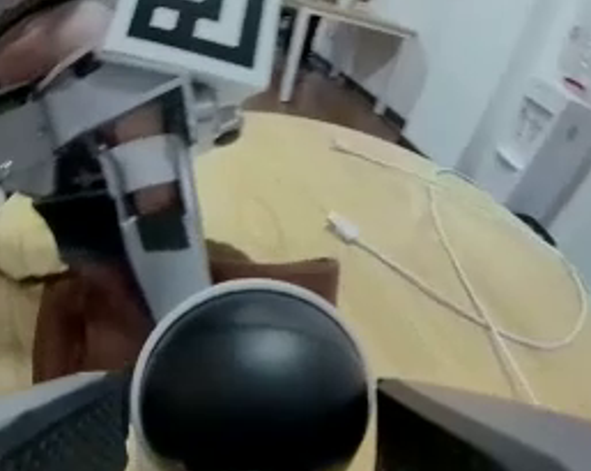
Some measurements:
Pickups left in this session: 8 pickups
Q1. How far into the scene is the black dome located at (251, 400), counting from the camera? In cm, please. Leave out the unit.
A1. 9.1

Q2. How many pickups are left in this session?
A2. There are 8 pickups left in this session.

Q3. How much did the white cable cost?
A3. Can't tell from the photo.

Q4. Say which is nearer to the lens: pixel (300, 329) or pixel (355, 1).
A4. pixel (300, 329)

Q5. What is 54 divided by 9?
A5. 54 divided by 9 is 6.

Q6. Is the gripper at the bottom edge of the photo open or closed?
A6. The gripper is open, with its jaws held apart.

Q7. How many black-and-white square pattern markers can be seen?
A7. Just one.

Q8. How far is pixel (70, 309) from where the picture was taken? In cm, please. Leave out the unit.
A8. 15.0

